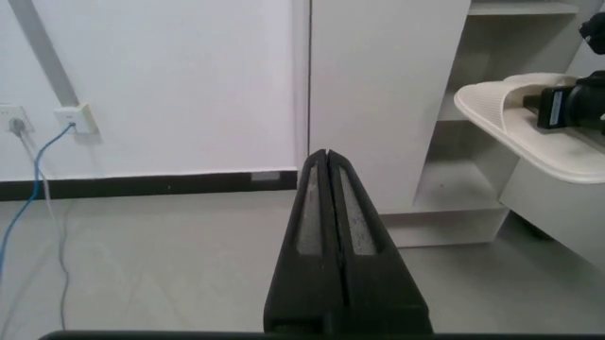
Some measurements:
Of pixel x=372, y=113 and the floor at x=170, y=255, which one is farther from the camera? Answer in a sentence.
The more distant is the floor at x=170, y=255.

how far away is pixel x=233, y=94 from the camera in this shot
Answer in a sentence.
I'd say 64.8 cm.

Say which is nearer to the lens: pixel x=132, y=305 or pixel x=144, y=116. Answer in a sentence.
Pretty sure it's pixel x=132, y=305.

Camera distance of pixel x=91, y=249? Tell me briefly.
66.2 cm.

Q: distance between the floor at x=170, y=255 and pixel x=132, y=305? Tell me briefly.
roughly 11.5 cm

